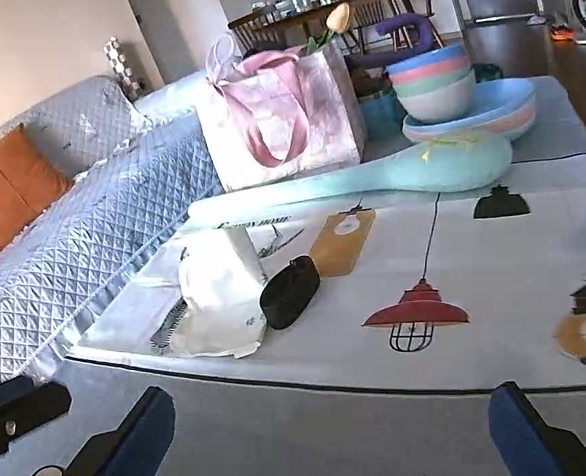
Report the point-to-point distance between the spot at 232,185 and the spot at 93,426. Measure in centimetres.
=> 39.2 cm
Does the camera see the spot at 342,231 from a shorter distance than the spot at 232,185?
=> yes
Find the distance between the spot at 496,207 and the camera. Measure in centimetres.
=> Around 36.7 cm.
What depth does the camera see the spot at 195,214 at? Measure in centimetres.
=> Depth: 63.7 cm.
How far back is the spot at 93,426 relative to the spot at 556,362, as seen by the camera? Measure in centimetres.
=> 11.4 cm behind.
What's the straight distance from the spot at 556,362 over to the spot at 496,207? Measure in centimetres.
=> The distance is about 19.4 cm.
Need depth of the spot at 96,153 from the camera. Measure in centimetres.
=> Somewhere near 178.1 cm.
